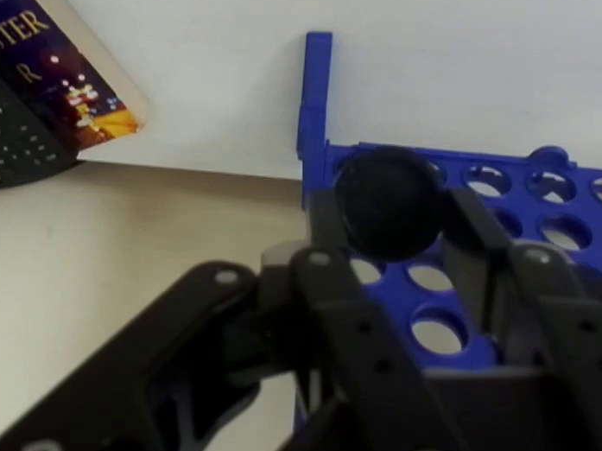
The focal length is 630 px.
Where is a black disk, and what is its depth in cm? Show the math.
Pixel: (388, 205)
Edge pixels: (376, 147), (409, 258)
Apparent span = sqrt((409 - 376)^2 + (258 - 147)^2) = 116 px
True span: about 3.1 cm
Depth = focal length * true span / apparent span = 630 * 3.1 / 116 = 16.8 cm
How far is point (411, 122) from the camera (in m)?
0.403
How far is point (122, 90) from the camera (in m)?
0.374
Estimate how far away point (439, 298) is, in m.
0.275
